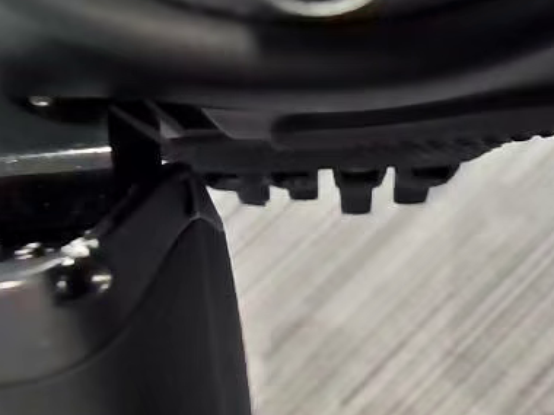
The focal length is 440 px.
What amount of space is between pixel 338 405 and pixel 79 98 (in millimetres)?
634

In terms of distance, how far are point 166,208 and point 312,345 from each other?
63.2 centimetres

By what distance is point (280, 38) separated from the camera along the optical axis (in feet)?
0.165

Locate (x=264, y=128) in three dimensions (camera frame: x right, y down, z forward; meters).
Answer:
(-0.002, -0.012, 0.066)

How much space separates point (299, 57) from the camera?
5.1 cm

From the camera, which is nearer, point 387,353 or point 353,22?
point 353,22

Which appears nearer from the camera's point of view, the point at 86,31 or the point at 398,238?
the point at 86,31

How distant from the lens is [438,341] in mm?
591

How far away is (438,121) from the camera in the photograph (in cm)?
6.5

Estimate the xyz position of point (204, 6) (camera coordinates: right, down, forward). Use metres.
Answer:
(-0.008, -0.022, 0.048)

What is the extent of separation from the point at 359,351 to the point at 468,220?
9.70 inches

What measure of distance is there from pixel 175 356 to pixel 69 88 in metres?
0.039

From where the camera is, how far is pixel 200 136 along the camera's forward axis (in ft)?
0.246

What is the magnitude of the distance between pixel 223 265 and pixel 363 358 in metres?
0.589

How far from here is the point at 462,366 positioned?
57.0 cm

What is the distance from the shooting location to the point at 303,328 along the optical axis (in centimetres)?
67.3

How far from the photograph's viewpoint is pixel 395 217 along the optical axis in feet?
2.238

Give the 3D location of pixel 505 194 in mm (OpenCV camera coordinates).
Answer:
(326, -18, 628)

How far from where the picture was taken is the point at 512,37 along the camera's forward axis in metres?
0.053

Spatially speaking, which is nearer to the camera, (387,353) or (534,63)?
(534,63)

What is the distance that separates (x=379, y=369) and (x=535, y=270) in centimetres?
24.6
